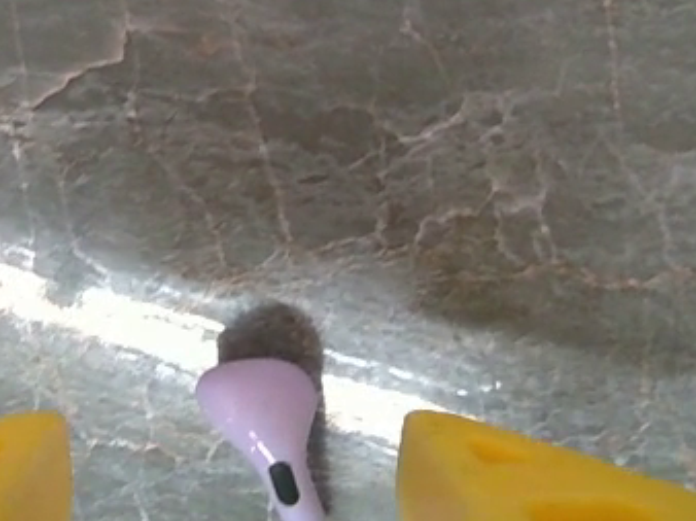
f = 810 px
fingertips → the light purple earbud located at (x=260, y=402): 1.6 cm
